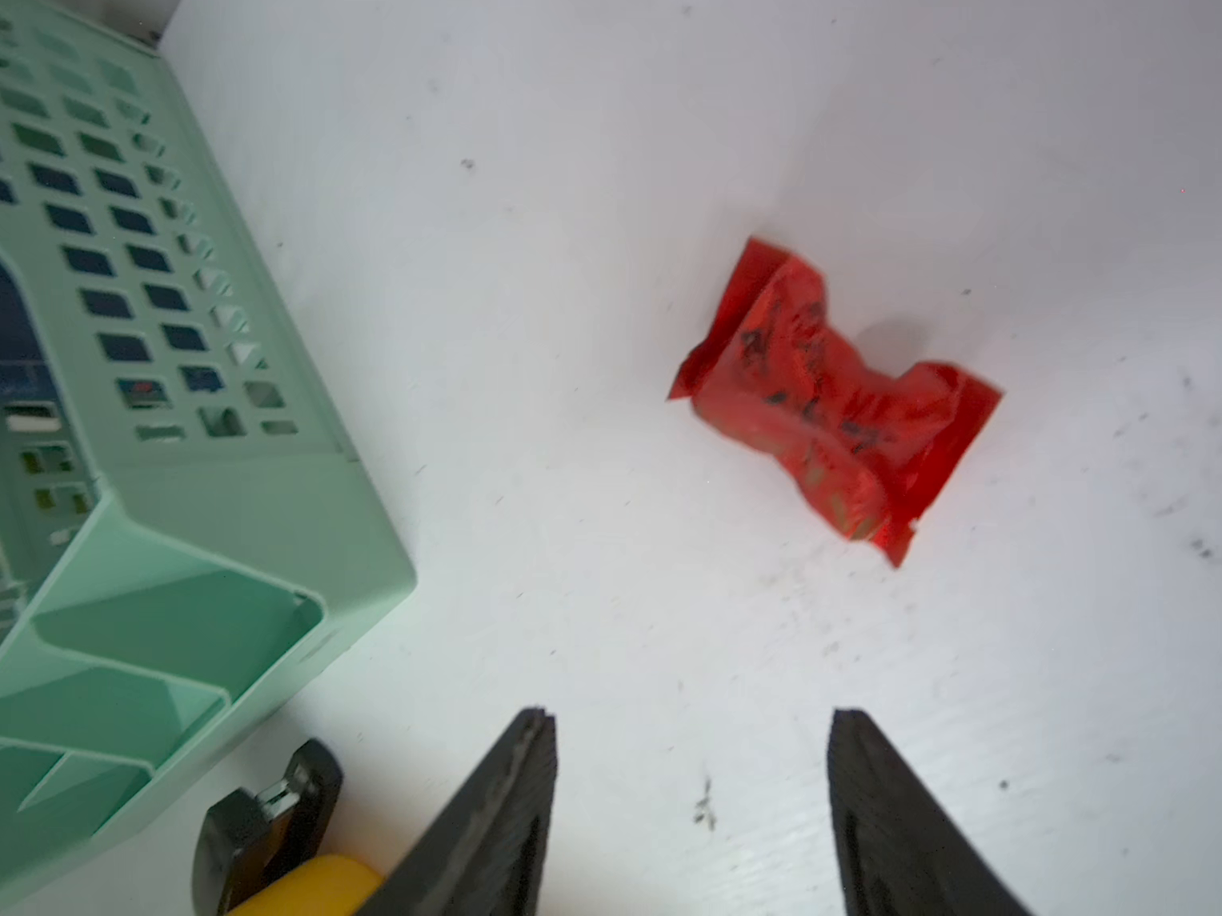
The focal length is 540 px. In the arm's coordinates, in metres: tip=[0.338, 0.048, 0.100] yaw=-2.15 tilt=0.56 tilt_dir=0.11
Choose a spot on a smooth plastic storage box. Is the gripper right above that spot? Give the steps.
Smooth plastic storage box: at (119, 601)
Where the gripper would land: (781, 585)
Offset right in the picture ≈ -0.264 m
Offset up in the picture ≈ -0.022 m
Picture right, in the arm's axes = (cos(yaw), sin(yaw)) = (cos(-2.15), sin(-2.15)) = (-0.547, -0.837)
Picture up, in the arm's axes = (-sin(yaw), cos(yaw)) = (0.837, -0.547)
Move = offset right × picture right + offset up × picture up = -0.264 × (-0.547, -0.837) + (-0.022) × (0.837, -0.547) = (0.126, 0.233) m
Goal = tip + move = (0.338, 0.048) + (0.126, 0.233) = (0.464, 0.281) m
Length of the move = √(0.126² + 0.233²) = 0.265 m
Lined up (within 0.02 m)? 0.265 ≥ 0.02, so no
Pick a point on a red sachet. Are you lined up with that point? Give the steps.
Red sachet: at (871, 438)
Where the gripper would land: (781, 585)
Offset right in the picture ≈ 0.028 m
Offset up in the picture ≈ 0.048 m
Picture right, in the arm's axes = (cos(yaw), sin(yaw)) = (cos(-2.15), sin(-2.15)) = (-0.547, -0.837)
Picture up, in the arm's axes = (-sin(yaw), cos(yaw)) = (0.837, -0.547)
Move = offset right × picture right + offset up × picture up = 0.028 × (-0.547, -0.837) + 0.048 × (0.837, -0.547) = (0.025, -0.050) m
Goal = tip + move = (0.338, 0.048) + (0.025, -0.050) = (0.363, -0.002) m
Length of the move = √(0.025² + (-0.050)²) = 0.056 m
Lined up (within 0.02 m)? 0.056 ≥ 0.02, so no
